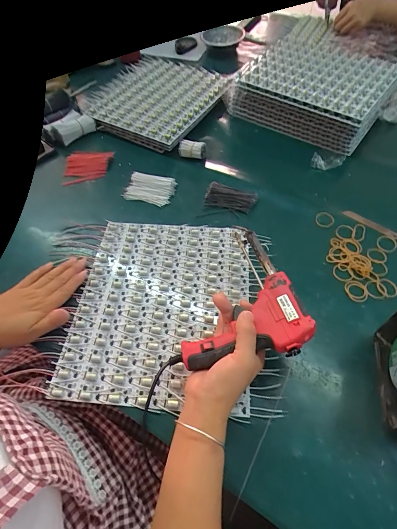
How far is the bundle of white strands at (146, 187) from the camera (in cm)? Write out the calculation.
Edges: (128, 184), (174, 194)
Real size: about 9.0 cm
Apparent size = sqrt((174 - 128)^2 + (194 - 184)^2) = 47 px
Focal length: about 310 px
Distance from the camera = focal length * real size / apparent size = 310 * 9.0 / 47 = 59.4 cm
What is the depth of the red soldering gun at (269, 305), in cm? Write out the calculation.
Edges: (259, 240), (186, 368)
Real size: about 17.8 cm
Apparent size = sqrt((259 - 186)^2 + (368 - 240)^2) = 147 px
Distance from the camera = focal length * real size / apparent size = 310 * 17.8 / 147 = 37.5 cm
